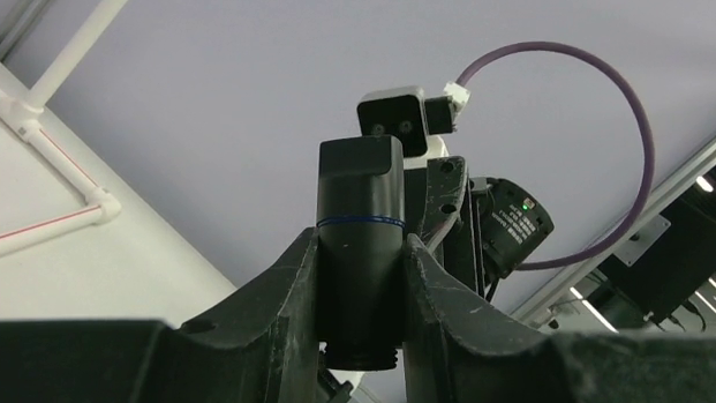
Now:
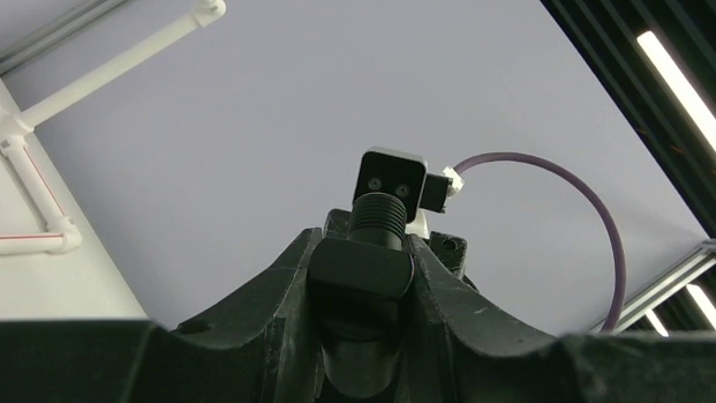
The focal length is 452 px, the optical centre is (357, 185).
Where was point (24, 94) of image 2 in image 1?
[29, 70]
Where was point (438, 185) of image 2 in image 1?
moved
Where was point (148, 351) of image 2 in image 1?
on the gripper
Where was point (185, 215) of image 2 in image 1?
[214, 157]
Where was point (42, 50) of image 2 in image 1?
[29, 22]
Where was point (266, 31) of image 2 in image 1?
out of view
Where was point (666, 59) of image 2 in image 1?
out of view
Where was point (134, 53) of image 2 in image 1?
[106, 6]
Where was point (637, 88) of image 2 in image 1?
out of view
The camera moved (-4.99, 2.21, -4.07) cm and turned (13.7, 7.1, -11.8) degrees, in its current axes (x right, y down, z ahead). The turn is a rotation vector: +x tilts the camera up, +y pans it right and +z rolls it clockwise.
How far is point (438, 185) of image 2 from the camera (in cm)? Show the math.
Same point in image 1: it moved, so can't triangulate
Estimated depth ≈ 29.2 cm
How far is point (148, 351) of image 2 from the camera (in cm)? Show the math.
Same point in image 1: it moves with the camera, so can't triangulate
Estimated depth ≈ 3.4 cm
